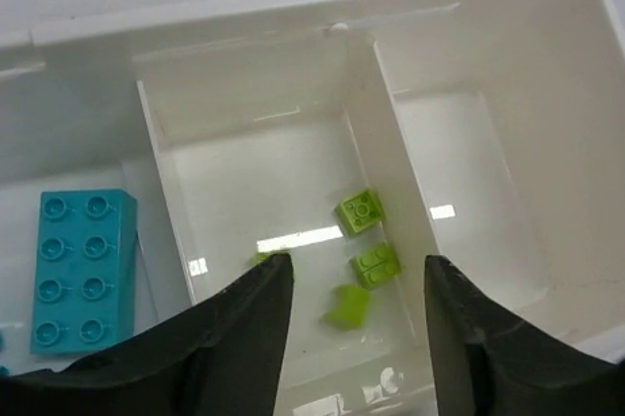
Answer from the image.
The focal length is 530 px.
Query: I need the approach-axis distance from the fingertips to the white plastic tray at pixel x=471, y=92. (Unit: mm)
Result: approximately 145 mm
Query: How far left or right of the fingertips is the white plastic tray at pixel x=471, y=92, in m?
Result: 0.052 m right
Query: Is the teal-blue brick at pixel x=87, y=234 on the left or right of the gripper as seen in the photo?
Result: left
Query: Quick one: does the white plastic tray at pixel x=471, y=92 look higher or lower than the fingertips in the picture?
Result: higher
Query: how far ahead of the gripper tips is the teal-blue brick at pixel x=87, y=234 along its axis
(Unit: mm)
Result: approximately 41 mm
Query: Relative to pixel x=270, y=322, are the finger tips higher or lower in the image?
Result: higher
